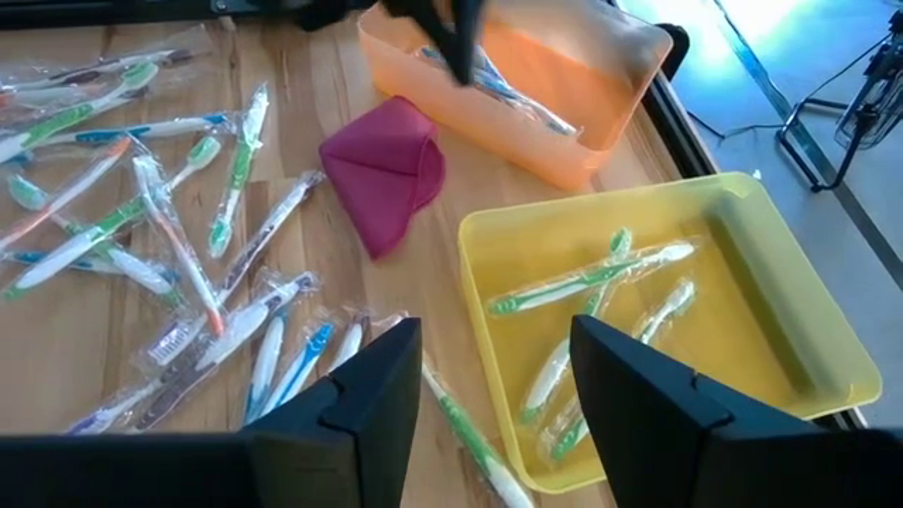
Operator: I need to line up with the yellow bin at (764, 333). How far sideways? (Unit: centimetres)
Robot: About 23.7 centimetres to the right.
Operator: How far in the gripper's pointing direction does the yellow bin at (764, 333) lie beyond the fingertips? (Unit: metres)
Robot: 0.228 metres more.
